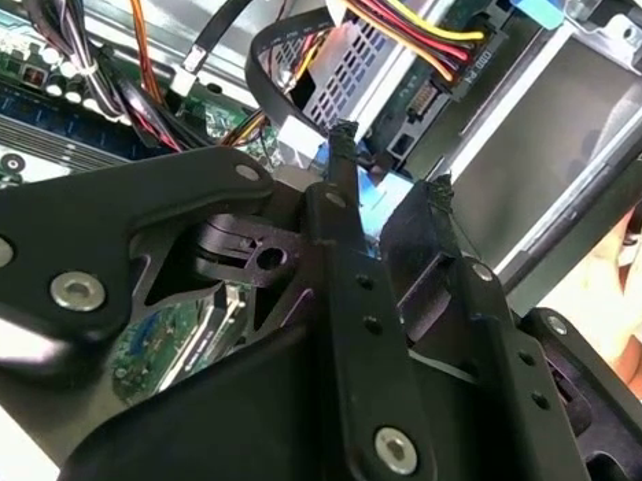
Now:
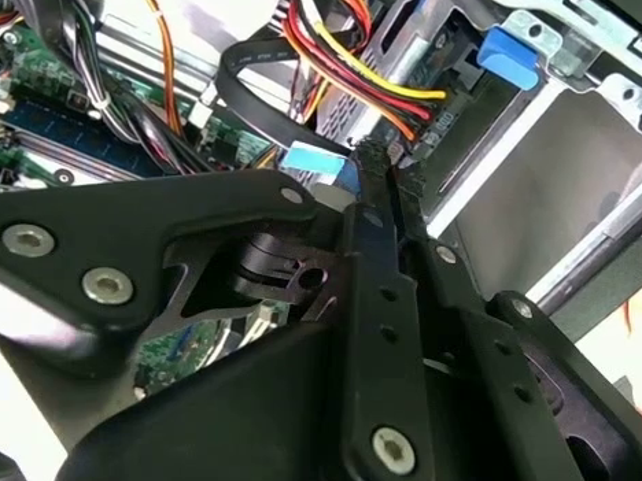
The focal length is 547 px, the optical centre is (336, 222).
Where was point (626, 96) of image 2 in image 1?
[625, 35]
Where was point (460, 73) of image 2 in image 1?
[490, 16]
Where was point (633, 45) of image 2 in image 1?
out of view
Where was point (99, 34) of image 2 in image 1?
hidden
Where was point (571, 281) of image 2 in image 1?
[575, 208]
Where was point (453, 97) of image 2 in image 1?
[492, 37]
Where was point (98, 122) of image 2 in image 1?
[58, 99]
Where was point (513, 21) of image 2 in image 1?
out of view
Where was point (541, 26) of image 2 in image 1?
out of view
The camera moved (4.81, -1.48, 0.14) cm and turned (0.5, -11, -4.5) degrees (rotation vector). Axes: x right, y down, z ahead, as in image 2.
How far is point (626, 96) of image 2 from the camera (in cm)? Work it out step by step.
In image 1: (625, 35)
Lens distortion: small
Without the rotation = (625, 35) rotated by (-0.5, 11, 4.5) degrees = (792, 46)
Shift in x = 792 - 626 = 166 px
Pixels from centre = 792 - 336 = 456 px
Depth = (focal length * move right - pixels from centre * move ahead) / shift = (547 * 4.81 - 456 * 0.14) / 166 = (2631.07 - 63.84) / 166 = 2567.23 / 166 = 15.5 cm
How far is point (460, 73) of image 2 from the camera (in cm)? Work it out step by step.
In image 1: (490, 16)
Lens distortion: small
Without the rotation = (490, 16) rotated by (-0.5, 11, 4.5) degrees = (628, 23)
Shift in x = 628 - 460 = 168 px
Pixels from centre = 628 - 336 = 292 px
Depth = (focal length * move right - pixels from centre * move ahead) / shift = (547 * 4.81 - 292 * 0.14) / 168 = (2631.07 - 40.88) / 168 = 2590.19 / 168 = 15.4 cm
